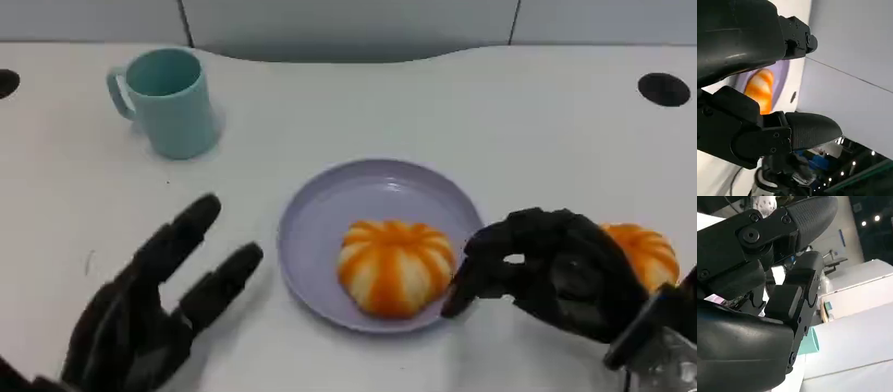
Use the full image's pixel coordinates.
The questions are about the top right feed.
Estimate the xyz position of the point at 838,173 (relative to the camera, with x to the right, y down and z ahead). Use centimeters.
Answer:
(112.8, 199.8, 423.8)

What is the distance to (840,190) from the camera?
4042 mm

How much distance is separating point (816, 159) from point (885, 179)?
1.862 m

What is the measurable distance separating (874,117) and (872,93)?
122 millimetres

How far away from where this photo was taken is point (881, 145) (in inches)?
28.96

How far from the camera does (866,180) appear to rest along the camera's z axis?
3.586m

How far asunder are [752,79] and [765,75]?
3.0 cm

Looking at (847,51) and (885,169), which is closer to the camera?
(847,51)

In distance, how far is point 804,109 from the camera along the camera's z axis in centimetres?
86.4

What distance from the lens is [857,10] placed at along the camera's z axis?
0.435 m

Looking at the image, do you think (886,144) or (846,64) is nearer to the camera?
(846,64)

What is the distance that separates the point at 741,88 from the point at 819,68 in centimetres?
42.6

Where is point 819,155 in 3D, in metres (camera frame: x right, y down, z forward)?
(0.705, 1.693, 4.711)

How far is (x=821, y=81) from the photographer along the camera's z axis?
2.202 feet

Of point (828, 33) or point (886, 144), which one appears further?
point (886, 144)

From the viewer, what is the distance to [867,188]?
3478mm

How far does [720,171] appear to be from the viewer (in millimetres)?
333

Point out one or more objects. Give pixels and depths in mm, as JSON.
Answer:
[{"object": "bun", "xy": [760, 87], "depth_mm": 295}]
